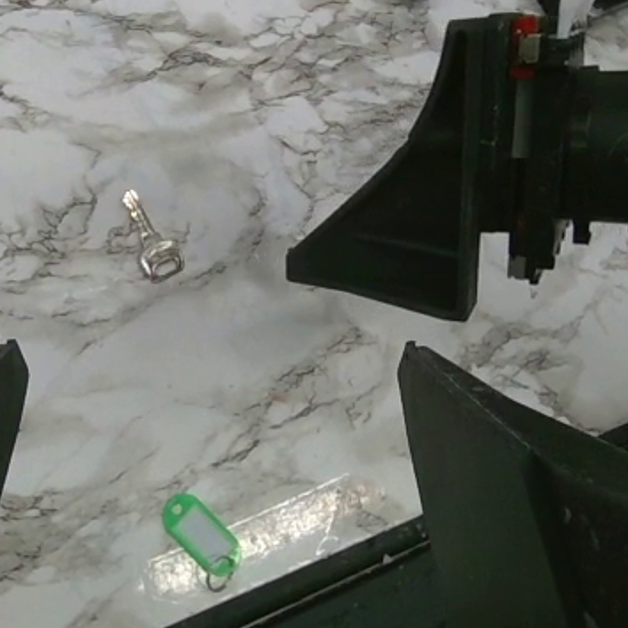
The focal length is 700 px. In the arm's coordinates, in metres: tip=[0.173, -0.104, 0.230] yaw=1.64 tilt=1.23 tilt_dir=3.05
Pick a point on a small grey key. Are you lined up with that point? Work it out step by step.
Small grey key: at (162, 259)
Where the gripper would land if lowered vertically: (54, 445)
Gap right in the picture ≈ 0.051 m
Gap up in the picture ≈ 0.103 m
Picture right, in the arm's axes = (cos(yaw), sin(yaw)) = (cos(1.64), sin(1.64)) = (-0.069, 0.998)
Picture up, in the arm's axes = (-sin(yaw), cos(yaw)) = (-0.998, -0.069)
Move = gap right × picture right + gap up × picture up = 0.051 × (-0.069, 0.998) + 0.103 × (-0.998, -0.069) = (-0.106, 0.044) m
New position = tip + move = (0.173, -0.104) + (-0.106, 0.044) = (0.067, -0.060) m
Length of the move = √((-0.106)² + 0.044²) = 0.115 m
Lined up (within 0.02 m)? 0.115 ≥ 0.02, so no
